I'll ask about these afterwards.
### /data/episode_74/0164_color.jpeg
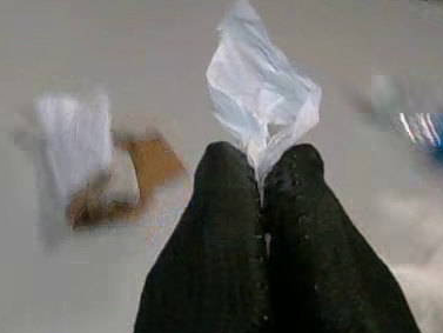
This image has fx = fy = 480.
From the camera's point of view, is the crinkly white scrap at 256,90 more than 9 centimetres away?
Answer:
yes
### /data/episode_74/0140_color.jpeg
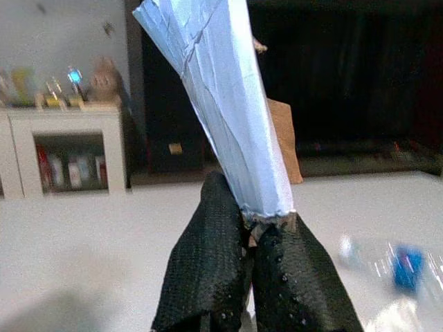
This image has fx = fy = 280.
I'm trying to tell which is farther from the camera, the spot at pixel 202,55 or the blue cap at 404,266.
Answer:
The blue cap at 404,266 is further.
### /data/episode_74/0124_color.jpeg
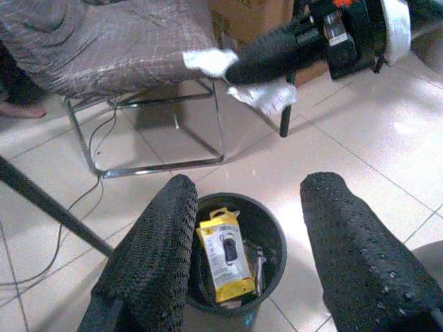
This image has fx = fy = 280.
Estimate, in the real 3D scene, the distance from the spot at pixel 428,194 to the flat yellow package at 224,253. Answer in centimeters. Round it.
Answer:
Just about 68 centimetres.
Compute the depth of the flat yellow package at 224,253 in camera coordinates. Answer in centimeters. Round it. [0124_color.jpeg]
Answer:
Around 65 centimetres.
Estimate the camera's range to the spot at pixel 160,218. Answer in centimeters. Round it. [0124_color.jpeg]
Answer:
Around 7 centimetres.
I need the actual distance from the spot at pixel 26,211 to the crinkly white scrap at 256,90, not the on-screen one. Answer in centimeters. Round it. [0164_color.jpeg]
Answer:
Around 20 centimetres.
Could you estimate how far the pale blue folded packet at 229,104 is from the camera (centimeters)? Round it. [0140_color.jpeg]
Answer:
Close to 7 centimetres.
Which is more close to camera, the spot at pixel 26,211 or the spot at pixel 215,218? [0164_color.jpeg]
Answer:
That would be the spot at pixel 215,218.
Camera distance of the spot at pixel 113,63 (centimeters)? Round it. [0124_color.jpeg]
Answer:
66 centimetres.
